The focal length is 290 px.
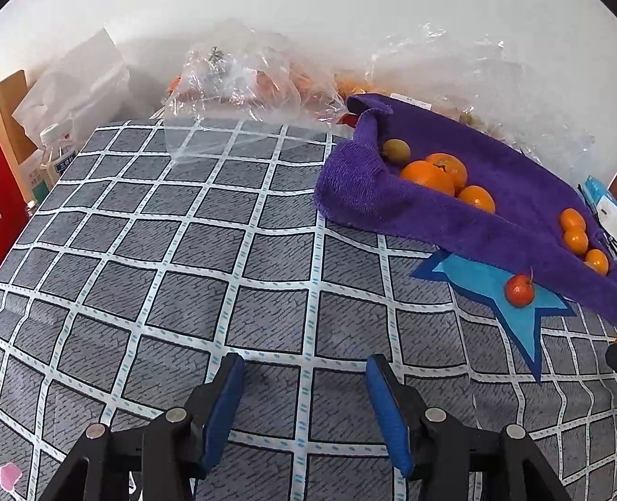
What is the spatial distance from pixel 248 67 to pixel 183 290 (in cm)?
25.9

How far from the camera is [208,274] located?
0.14 metres

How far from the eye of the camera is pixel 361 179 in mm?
165

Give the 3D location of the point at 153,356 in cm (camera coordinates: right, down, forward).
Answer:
(-7.1, 4.7, 11.0)

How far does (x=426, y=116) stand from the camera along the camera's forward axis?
0.972 ft

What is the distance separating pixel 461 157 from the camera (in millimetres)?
292

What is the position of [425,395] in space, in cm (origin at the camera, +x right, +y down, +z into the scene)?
(5.5, 6.6, 11.2)

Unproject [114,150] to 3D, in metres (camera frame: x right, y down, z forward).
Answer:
(-0.184, -0.103, 0.217)

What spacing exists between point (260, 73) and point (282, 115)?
0.217 feet

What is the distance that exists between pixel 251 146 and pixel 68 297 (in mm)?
184

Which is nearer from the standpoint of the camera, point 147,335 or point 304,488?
point 304,488

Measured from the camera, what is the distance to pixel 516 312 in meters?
0.16

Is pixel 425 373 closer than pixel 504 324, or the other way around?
pixel 425 373

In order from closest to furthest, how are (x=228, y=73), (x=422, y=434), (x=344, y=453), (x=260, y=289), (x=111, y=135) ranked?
(x=422, y=434) < (x=344, y=453) < (x=260, y=289) < (x=111, y=135) < (x=228, y=73)

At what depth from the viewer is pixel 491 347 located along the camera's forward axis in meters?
0.14

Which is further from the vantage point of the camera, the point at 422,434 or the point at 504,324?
the point at 504,324

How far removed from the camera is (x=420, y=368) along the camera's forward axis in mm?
122

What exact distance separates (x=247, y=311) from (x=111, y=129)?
0.26 m

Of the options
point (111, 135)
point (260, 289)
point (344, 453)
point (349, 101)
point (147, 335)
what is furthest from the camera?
point (349, 101)

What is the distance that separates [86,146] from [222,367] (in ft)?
0.93

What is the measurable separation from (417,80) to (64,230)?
44.8cm

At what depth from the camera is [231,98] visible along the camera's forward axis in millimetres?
254

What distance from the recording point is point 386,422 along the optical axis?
0.08 metres
